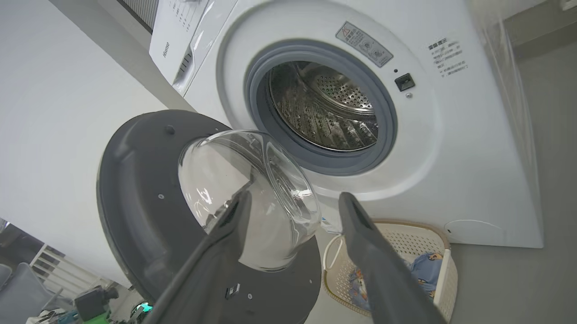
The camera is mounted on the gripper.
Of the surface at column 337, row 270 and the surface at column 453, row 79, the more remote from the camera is the surface at column 337, row 270.
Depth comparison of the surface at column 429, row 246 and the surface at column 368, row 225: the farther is the surface at column 429, row 246.
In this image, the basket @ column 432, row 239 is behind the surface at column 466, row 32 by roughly 26.1 cm.
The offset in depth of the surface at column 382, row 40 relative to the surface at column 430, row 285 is -18.6 cm.
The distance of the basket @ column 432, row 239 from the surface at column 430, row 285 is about 9.8 cm.
